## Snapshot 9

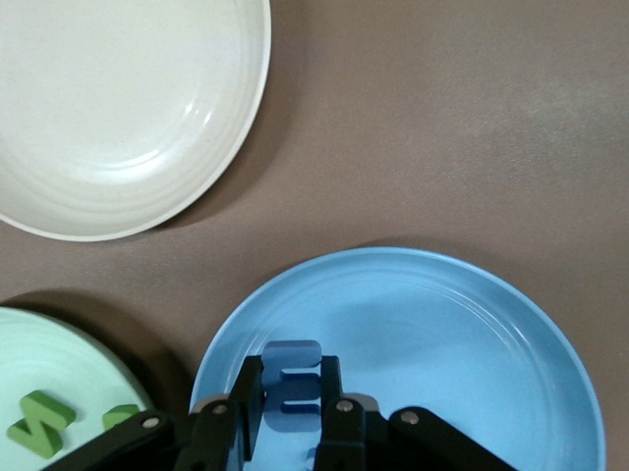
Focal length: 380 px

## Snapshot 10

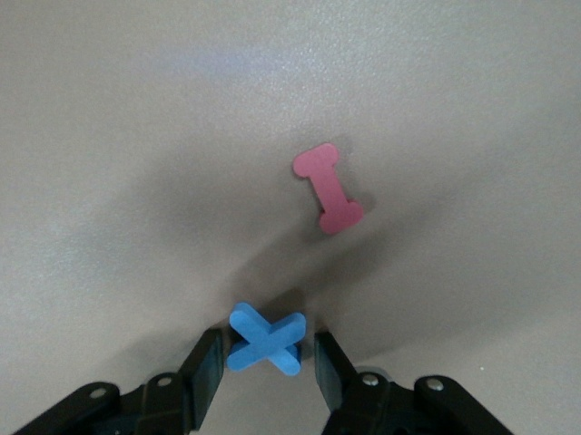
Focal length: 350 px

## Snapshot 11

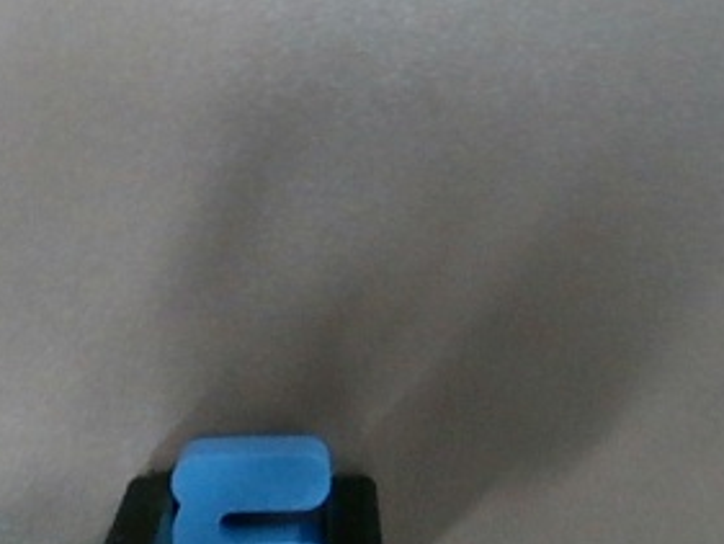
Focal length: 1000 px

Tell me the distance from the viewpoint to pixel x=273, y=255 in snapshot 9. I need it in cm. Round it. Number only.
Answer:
21
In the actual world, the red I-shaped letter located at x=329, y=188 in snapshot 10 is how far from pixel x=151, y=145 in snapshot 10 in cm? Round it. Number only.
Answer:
7
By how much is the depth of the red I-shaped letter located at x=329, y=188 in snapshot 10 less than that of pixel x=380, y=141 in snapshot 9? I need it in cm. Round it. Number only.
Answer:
7
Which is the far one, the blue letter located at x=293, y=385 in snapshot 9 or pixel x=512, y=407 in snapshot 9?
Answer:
pixel x=512, y=407 in snapshot 9
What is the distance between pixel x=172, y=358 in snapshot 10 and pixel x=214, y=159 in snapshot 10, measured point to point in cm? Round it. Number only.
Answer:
9
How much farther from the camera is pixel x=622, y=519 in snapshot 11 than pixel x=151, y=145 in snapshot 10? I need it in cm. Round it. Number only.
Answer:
3
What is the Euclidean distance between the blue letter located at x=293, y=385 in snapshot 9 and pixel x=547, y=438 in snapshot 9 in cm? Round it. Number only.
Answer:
14
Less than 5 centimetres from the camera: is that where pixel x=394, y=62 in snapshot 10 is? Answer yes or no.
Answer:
No.
